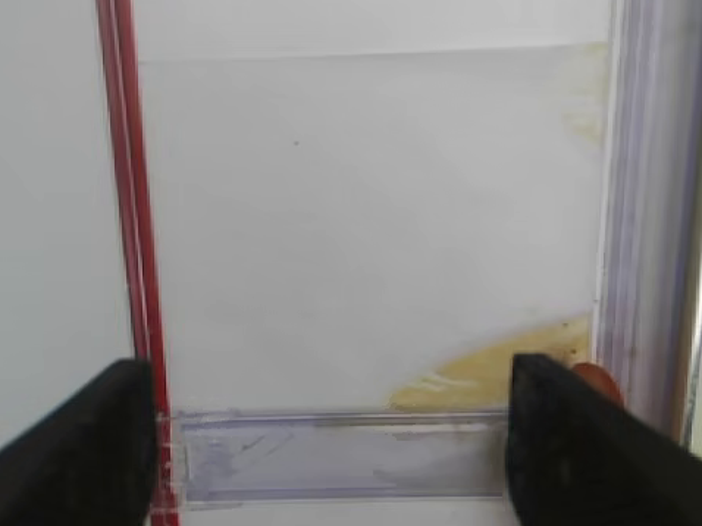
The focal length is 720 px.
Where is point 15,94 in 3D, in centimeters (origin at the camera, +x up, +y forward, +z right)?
(5.6, 23.5, -11.1)

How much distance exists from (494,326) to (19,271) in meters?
0.170

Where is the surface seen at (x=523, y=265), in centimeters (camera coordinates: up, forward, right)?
(-0.1, 25.4, 6.0)

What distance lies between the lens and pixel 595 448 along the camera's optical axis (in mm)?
88

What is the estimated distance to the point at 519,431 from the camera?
0.113m

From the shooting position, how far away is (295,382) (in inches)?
10.50

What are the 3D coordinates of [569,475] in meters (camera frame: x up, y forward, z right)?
(-0.027, 0.095, 0.028)

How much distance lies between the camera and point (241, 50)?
231mm

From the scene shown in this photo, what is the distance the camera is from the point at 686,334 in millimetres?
249

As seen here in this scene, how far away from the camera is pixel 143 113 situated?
0.237 m

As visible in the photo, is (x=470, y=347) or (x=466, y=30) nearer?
(x=466, y=30)

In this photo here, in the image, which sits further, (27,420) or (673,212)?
(27,420)

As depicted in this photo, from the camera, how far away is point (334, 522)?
28.4 cm

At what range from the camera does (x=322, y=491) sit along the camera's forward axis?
0.280 m

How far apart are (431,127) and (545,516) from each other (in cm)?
15.7

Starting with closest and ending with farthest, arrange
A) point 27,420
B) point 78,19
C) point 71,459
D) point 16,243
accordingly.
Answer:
point 71,459 < point 78,19 < point 16,243 < point 27,420

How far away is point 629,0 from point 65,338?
0.731 feet

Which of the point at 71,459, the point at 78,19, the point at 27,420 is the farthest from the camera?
the point at 27,420

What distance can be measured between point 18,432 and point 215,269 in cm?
10.1

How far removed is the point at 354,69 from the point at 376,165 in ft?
0.106

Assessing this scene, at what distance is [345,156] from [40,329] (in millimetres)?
128

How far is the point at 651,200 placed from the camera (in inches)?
9.67
